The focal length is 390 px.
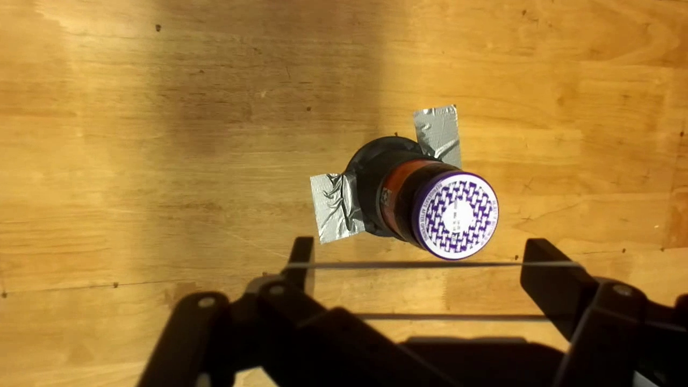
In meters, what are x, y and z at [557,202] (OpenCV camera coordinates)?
(0.244, 0.008, 0.453)

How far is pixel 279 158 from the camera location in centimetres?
37.2

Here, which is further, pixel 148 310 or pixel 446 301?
pixel 446 301

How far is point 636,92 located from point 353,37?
0.339 metres

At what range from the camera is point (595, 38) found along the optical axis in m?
0.429

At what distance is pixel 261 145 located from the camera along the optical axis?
0.366 meters

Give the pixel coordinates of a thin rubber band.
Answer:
[376,265]

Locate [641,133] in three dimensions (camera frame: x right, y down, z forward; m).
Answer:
(0.349, -0.073, 0.465)

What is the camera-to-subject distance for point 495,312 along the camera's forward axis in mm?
463

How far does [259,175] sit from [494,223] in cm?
21.0

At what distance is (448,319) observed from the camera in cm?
44.8

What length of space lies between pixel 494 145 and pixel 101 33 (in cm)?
37.9

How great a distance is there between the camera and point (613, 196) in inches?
18.52

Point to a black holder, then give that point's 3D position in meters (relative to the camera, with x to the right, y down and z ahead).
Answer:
[371,166], at (0.024, -0.027, 0.368)

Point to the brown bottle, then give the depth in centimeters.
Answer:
(411, 199), 27.8 centimeters

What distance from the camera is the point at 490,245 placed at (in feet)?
1.454

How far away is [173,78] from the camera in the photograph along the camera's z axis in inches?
13.29

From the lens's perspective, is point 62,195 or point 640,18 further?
point 640,18

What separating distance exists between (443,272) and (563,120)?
21.5 centimetres

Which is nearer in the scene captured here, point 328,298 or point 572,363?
point 572,363
